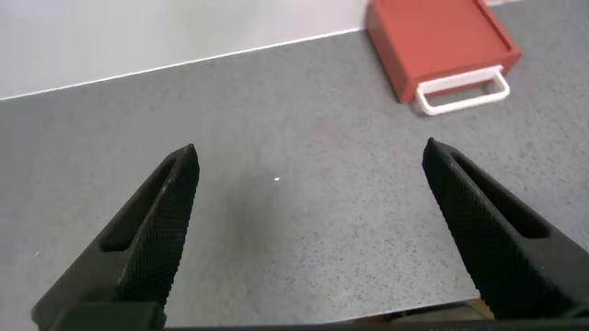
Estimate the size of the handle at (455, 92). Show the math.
Real size ≈ 15.6 cm
Edge pixels: (418, 101), (506, 81)
Apparent size = sqrt((506 - 418)^2 + (101 - 81)^2) = 90 px
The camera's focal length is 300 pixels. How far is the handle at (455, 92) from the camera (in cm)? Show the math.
Depth = focal length * real size / apparent size = 300 * 15.6 / 90 = 52.0 cm
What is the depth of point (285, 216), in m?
0.498
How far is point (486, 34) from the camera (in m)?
0.519
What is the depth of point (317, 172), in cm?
52.6
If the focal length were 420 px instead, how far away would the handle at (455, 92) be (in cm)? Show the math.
Depth = focal length * real size / apparent size = 420 * 15.6 / 90 = 72.8 cm
